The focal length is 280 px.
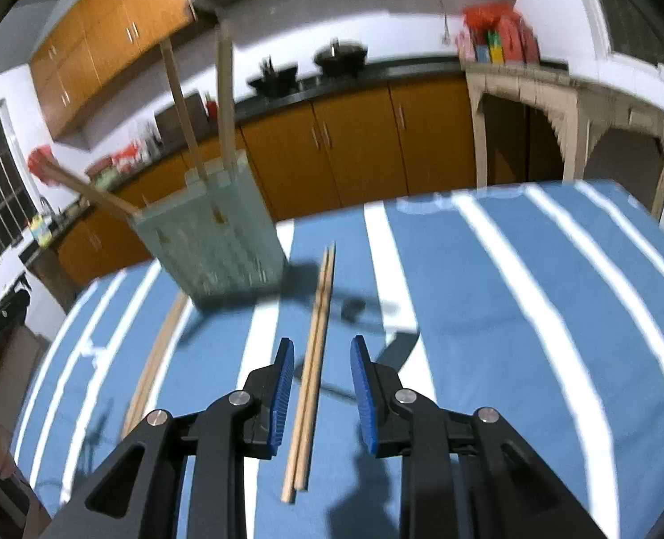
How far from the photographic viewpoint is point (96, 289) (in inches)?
18.22

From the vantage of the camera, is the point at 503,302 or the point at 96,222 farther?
the point at 96,222

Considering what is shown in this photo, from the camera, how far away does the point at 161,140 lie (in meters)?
1.641

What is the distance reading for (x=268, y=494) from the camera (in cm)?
14.0

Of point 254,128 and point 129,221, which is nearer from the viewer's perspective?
point 129,221

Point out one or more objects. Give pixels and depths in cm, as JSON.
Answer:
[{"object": "holder", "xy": [216, 245], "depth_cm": 24.7}]

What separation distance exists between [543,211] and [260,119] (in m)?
1.278

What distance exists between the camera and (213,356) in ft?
0.822

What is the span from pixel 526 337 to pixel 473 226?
0.538 feet

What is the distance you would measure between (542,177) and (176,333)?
6.369ft

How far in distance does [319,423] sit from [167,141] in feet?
7.183

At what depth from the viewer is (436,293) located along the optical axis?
0.244 metres

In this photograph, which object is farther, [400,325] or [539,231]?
[539,231]

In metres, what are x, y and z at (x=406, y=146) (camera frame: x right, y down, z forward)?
(0.381, -0.628, 1.271)

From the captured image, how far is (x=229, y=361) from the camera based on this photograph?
0.791ft

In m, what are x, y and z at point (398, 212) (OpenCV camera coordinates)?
(0.090, -0.077, 0.362)

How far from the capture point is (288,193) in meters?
1.463

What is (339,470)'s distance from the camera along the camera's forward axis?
0.483 feet
